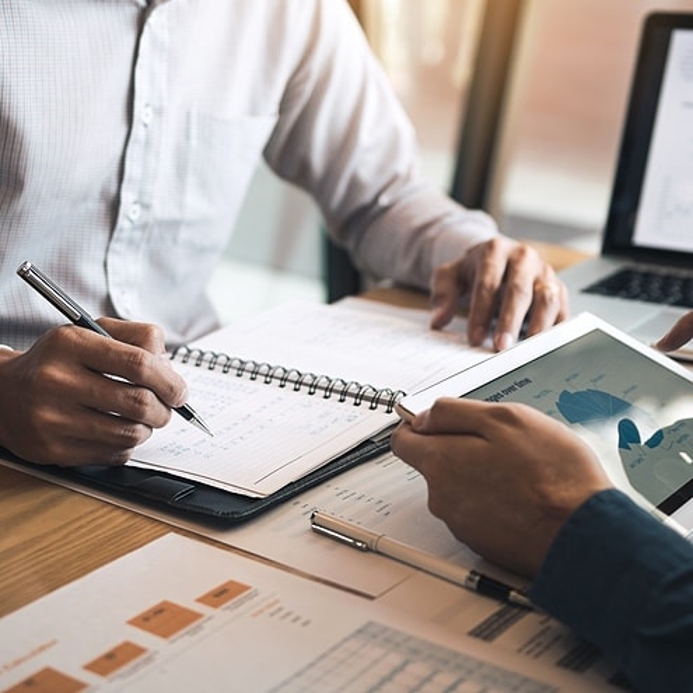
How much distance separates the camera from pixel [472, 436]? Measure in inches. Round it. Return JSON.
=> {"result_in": 34}
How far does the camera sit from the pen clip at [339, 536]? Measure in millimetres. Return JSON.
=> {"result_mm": 902}
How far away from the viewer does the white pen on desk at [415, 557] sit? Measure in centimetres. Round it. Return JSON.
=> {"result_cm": 88}
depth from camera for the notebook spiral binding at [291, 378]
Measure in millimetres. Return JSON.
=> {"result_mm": 1074}
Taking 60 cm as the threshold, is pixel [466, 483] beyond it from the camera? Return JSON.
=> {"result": true}
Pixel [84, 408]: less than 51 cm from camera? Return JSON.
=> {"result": false}
